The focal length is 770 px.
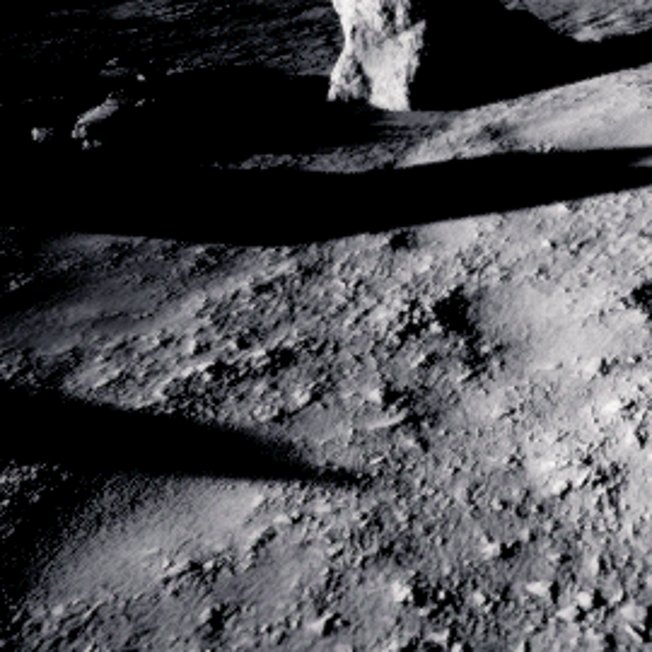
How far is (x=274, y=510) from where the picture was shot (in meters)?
2.81

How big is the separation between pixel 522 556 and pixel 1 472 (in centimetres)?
227

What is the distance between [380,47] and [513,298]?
674 cm

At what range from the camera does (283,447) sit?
3.23 metres

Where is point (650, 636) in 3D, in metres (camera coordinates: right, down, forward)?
(0.92, 0.88, 2.05)

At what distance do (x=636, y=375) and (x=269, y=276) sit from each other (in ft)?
9.22

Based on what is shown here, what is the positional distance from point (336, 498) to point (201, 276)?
9.94ft

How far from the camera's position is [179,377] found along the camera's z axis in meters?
4.03

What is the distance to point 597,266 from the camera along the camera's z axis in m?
4.28

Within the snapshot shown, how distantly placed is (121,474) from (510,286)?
2353 millimetres

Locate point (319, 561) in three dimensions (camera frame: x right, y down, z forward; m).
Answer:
(-0.02, 0.80, 2.51)

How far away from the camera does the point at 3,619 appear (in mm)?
2428

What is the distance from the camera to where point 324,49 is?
15.1 metres

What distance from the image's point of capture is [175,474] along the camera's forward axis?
10.3 ft

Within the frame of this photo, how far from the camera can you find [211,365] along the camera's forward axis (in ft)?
13.5

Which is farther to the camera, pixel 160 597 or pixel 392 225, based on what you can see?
pixel 392 225

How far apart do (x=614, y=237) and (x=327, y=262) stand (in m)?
1.88

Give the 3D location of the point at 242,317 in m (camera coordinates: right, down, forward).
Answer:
(-0.49, -0.01, 4.74)

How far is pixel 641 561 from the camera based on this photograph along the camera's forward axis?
7.55 feet
